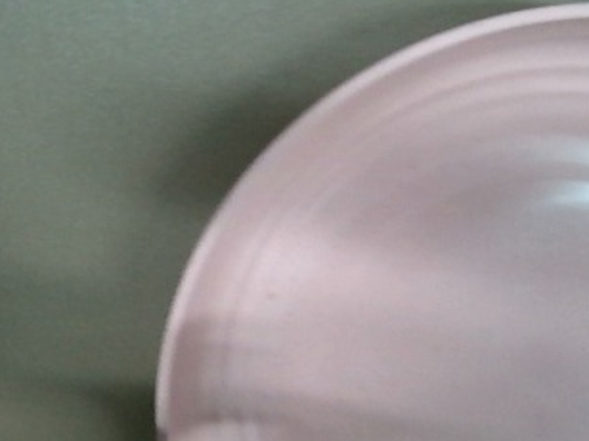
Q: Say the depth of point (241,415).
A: approximately 20.1 centimeters
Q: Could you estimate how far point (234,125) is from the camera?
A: approximately 18.8 centimeters
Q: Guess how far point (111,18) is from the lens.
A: approximately 18.2 centimeters
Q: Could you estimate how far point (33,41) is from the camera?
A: approximately 18.3 centimeters
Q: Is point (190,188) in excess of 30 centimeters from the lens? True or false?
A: false
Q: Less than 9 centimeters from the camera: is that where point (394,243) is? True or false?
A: false
